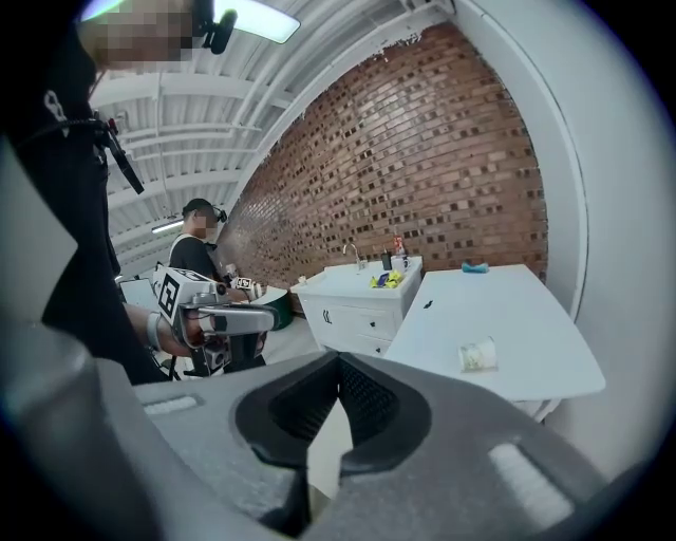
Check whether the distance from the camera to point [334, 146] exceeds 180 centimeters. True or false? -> False
